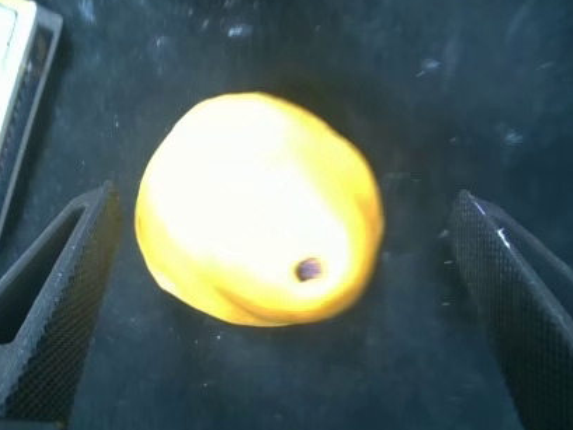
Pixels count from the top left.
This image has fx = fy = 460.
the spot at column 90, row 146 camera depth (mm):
163
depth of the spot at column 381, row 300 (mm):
167
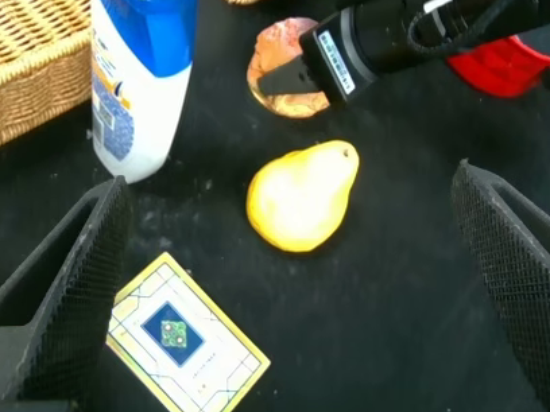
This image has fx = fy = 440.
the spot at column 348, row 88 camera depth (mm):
279
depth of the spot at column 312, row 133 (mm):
368
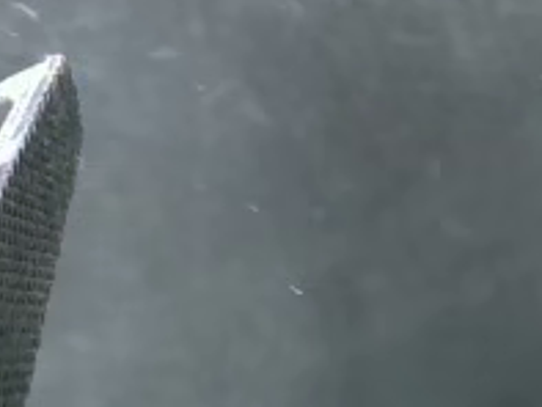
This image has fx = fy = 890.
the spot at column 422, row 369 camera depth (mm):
327
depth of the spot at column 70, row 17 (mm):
379
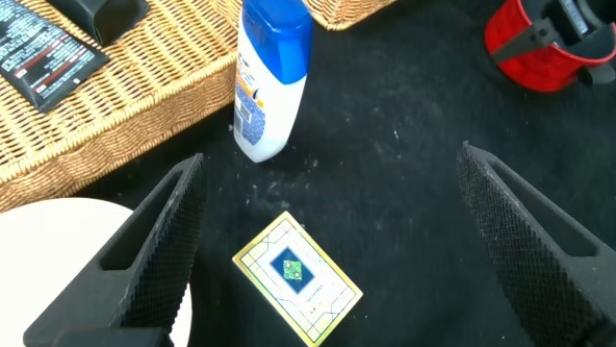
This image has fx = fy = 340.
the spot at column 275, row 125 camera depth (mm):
254
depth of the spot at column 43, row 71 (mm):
286
